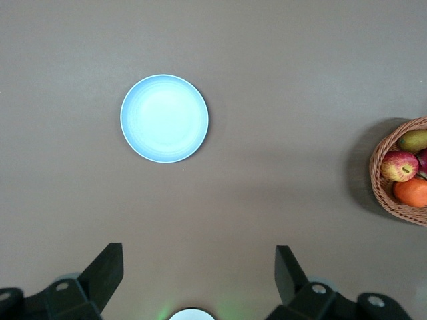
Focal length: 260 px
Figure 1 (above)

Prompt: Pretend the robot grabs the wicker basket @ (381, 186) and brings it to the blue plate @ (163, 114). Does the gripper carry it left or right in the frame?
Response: Left

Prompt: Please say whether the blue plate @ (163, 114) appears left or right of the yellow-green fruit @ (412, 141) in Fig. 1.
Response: Left

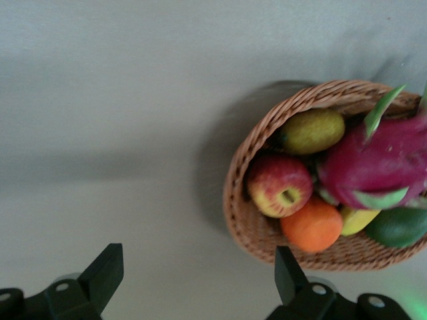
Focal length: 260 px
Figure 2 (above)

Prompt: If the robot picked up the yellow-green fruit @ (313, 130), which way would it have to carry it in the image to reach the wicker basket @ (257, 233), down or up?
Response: Down

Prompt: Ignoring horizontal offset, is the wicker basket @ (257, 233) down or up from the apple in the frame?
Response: Down

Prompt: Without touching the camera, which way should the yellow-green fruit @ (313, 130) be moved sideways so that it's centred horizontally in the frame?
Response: Left

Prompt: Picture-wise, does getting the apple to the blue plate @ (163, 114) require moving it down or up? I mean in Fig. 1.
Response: Up

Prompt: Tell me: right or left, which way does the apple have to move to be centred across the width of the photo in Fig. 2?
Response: Left

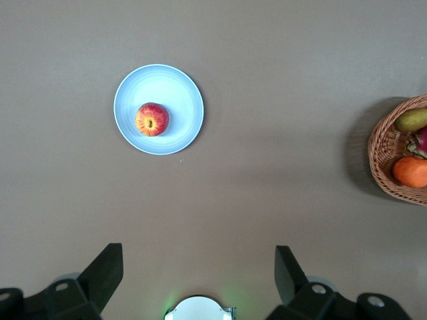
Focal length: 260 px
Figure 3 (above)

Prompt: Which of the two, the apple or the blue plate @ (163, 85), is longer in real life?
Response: The blue plate

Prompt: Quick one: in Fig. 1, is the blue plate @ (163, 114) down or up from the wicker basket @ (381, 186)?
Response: Up

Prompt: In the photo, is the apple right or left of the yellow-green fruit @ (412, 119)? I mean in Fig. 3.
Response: Left

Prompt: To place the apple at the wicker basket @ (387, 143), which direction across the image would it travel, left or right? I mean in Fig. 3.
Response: Right

